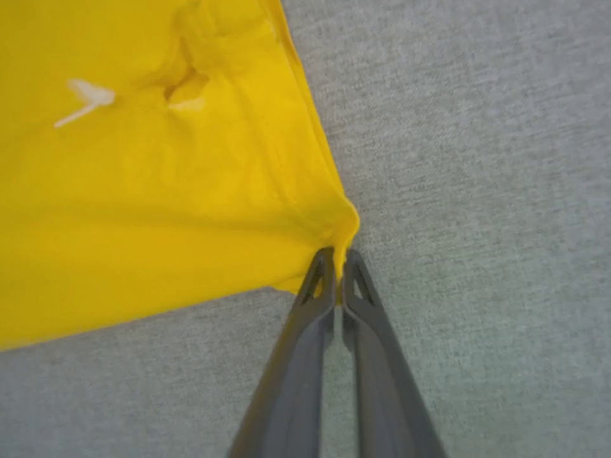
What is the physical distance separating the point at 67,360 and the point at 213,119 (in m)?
0.110

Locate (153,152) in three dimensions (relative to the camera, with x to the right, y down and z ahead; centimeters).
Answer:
(-4.6, -2.4, 9.9)

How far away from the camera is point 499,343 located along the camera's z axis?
0.095 m

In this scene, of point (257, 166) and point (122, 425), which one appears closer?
point (257, 166)

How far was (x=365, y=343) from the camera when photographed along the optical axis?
0.224 feet

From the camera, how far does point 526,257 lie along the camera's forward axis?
0.290 feet

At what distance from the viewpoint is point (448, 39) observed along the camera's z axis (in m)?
0.088

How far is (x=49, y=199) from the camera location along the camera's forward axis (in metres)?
0.106

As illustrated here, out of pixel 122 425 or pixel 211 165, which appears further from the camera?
pixel 122 425

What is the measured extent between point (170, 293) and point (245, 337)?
29 mm

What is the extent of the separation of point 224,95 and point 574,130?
10.1cm

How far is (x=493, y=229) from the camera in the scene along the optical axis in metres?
0.089

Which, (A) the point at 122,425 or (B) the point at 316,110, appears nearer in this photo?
(B) the point at 316,110

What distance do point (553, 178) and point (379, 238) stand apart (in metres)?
0.053

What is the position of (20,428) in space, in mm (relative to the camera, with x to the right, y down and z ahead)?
(-120, 84, 132)

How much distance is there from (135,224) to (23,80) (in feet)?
0.194

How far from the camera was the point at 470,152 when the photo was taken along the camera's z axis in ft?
0.290

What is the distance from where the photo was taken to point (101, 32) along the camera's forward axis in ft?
0.313

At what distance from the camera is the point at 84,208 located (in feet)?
0.345

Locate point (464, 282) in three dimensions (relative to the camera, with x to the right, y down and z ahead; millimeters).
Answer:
(49, 17, 93)

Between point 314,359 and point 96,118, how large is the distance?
0.329 ft
